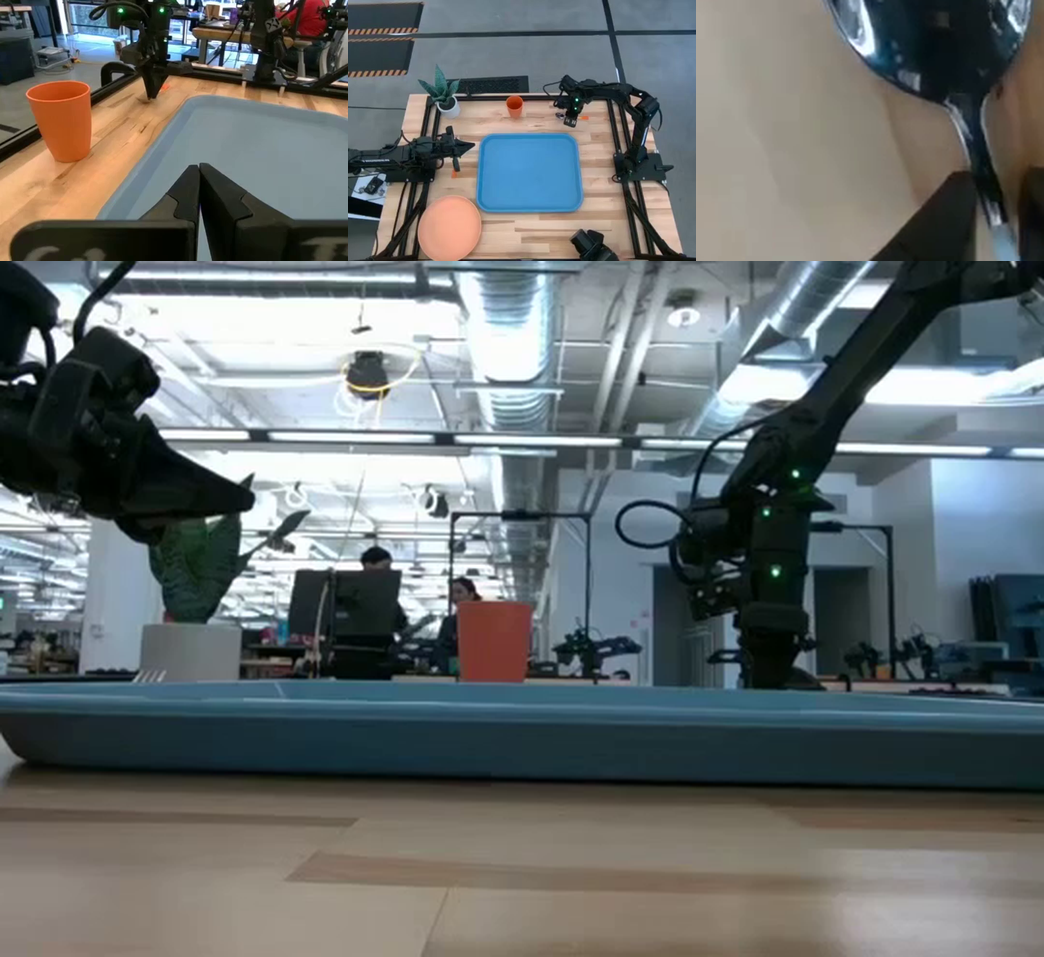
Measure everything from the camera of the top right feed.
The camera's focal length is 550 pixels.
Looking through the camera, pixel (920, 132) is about 4 in away.
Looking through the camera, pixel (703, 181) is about 5 in away.
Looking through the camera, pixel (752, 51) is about 4 in away.
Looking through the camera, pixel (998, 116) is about 4 in away.
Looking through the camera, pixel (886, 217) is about 5 in away.
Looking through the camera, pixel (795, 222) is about 5 in away.
